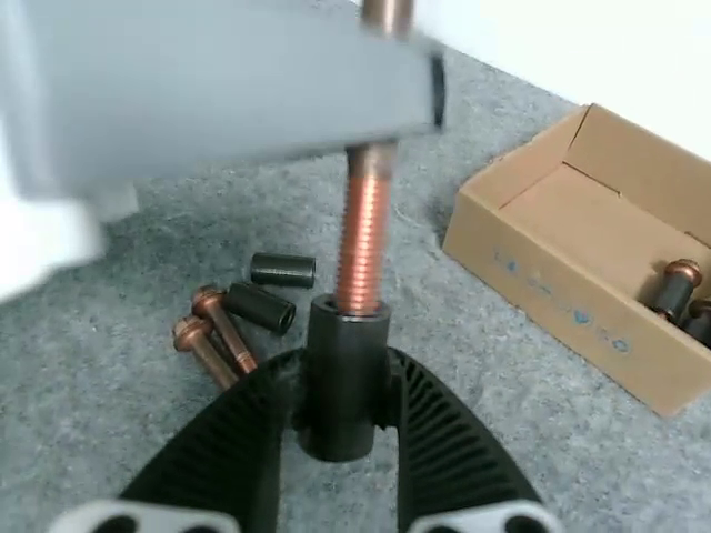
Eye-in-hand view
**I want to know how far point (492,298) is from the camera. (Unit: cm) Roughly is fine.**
29 centimetres

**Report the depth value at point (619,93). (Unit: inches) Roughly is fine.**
17 inches

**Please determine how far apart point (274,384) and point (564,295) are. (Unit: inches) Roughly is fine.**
8 inches

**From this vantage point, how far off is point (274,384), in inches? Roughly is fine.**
4 inches

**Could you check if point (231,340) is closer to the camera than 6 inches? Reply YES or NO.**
NO

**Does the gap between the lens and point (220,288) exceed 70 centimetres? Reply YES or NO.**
NO

